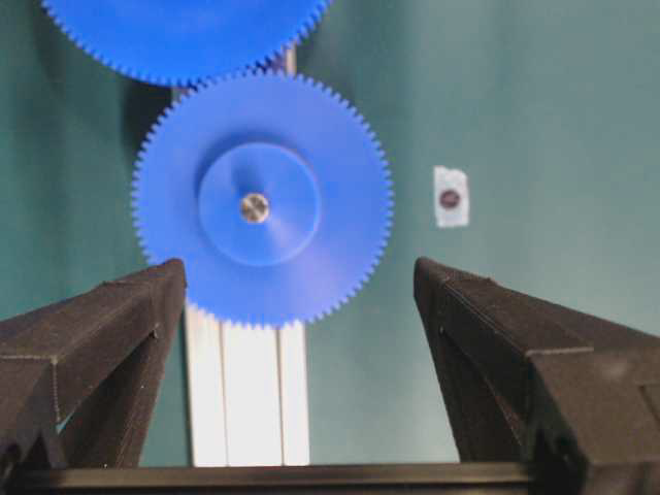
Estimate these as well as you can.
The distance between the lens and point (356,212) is 0.306 m.
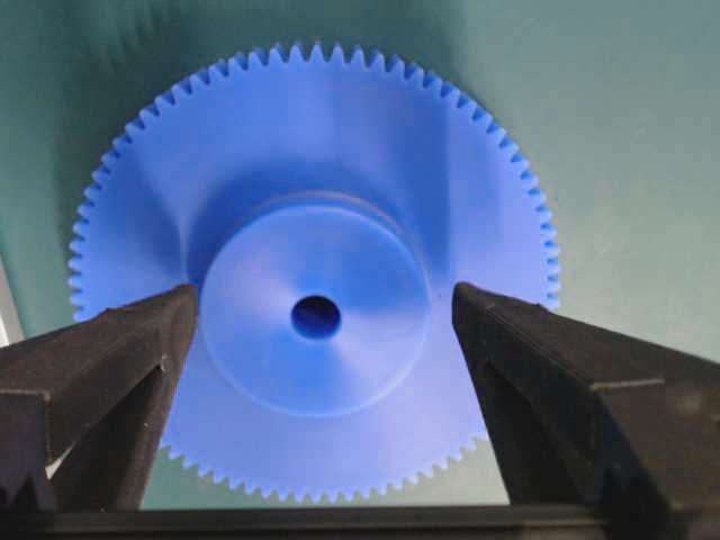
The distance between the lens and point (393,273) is 0.176 m.
